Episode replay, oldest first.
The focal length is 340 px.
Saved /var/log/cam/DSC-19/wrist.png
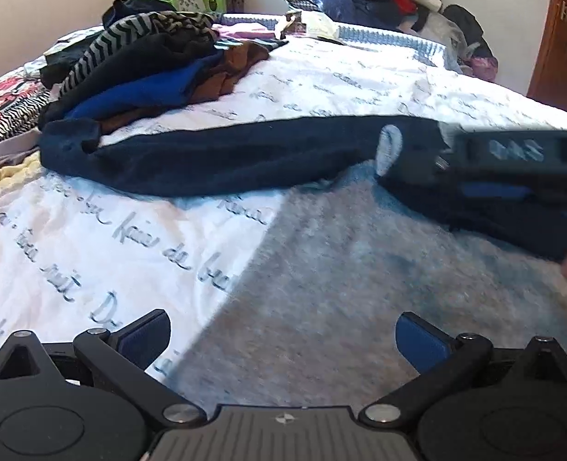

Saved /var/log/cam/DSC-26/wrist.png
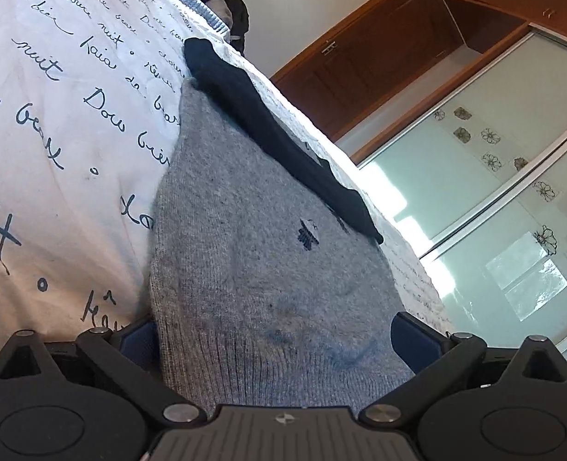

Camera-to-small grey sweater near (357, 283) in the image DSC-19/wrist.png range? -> Approximately 215 mm.
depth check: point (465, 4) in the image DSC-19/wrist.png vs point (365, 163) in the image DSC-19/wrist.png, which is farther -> Point (465, 4) in the image DSC-19/wrist.png is farther.
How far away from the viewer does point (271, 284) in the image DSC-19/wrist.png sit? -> 212 mm or so.
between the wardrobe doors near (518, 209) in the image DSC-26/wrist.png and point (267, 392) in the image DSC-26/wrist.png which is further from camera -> The wardrobe doors near (518, 209) in the image DSC-26/wrist.png is further.
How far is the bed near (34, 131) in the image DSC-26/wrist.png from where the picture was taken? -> The depth is 119 mm.
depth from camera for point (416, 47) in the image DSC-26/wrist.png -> Roughly 2622 mm.
